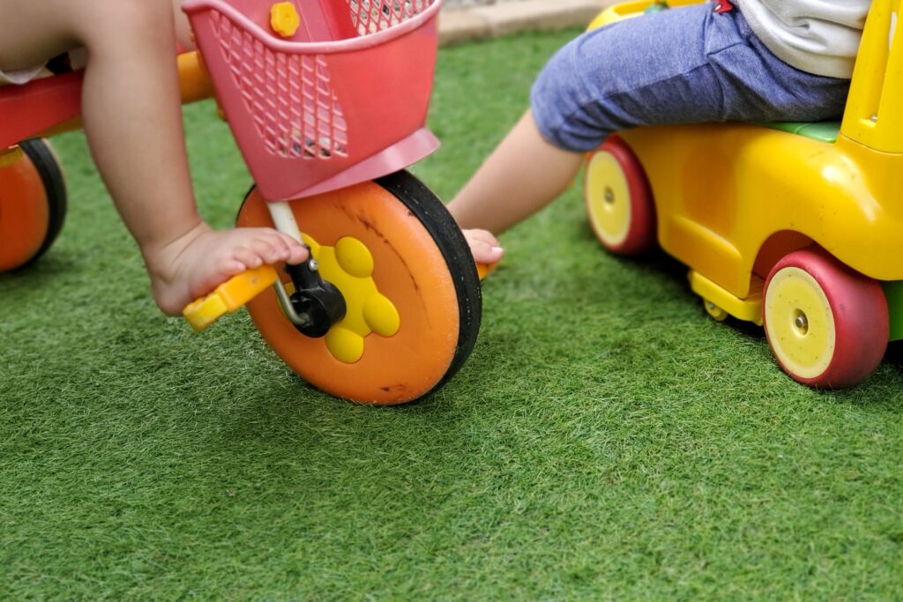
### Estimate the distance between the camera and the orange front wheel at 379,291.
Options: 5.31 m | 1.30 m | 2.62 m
1.30 m

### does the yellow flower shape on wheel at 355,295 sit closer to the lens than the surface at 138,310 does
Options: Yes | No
Yes

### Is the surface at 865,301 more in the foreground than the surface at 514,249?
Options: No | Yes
Yes

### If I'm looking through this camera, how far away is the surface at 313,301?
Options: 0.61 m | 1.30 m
1.30 m

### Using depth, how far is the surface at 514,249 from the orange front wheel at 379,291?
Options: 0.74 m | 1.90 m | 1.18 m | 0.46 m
0.46 m

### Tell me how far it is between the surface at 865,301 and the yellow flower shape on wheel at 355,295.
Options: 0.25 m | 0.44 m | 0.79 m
0.44 m

